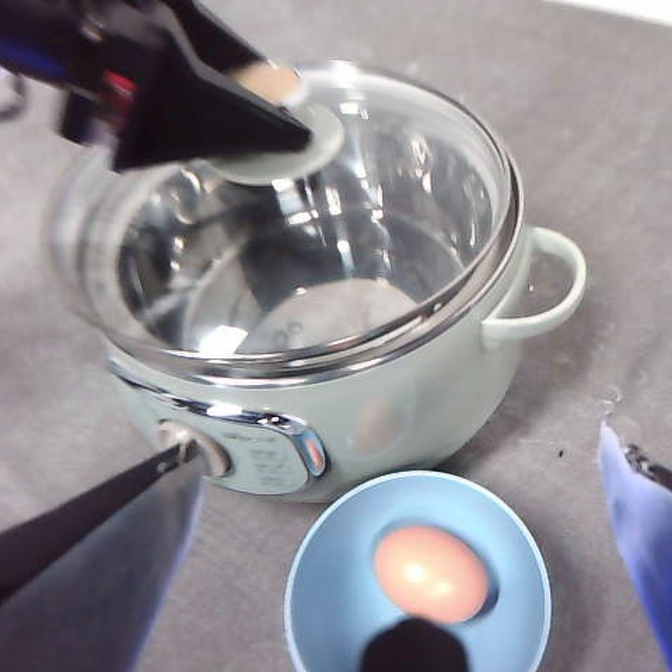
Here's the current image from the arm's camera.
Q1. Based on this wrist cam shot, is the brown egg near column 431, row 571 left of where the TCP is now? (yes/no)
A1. No.

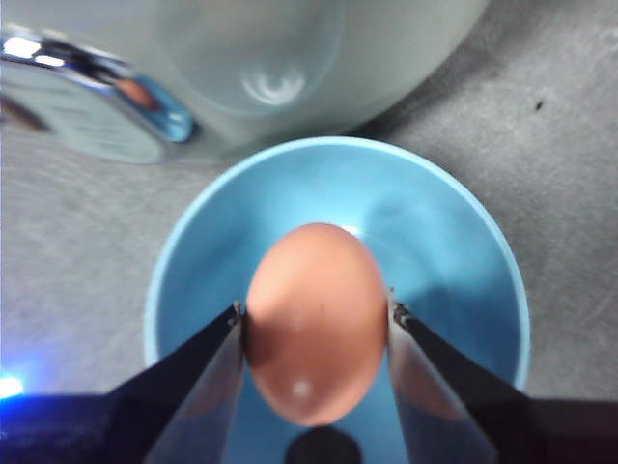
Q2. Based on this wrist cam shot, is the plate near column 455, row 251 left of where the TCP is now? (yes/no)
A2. No.

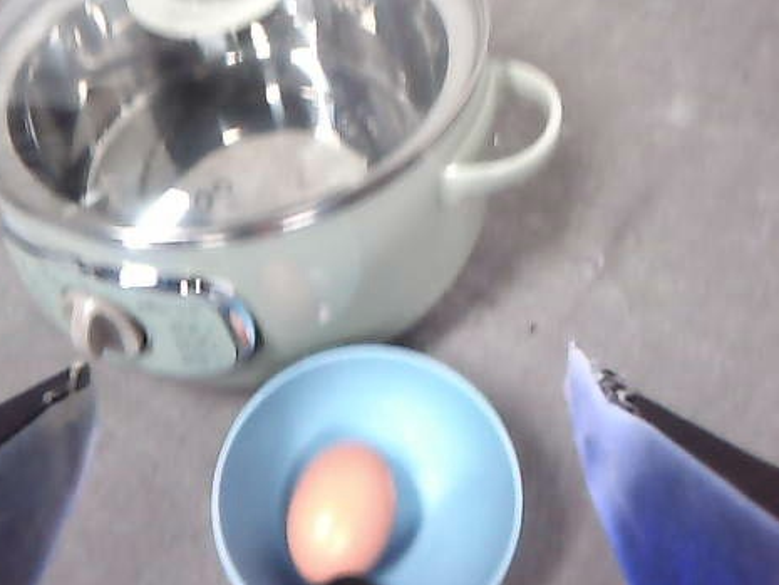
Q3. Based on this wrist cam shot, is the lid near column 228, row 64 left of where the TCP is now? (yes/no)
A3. Yes.

